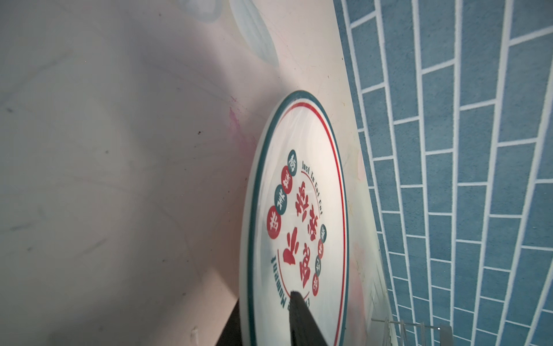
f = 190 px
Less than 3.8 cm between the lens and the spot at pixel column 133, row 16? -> no
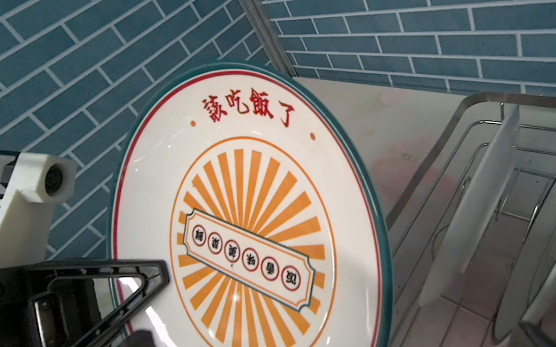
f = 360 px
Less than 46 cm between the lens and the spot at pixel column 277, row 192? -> yes
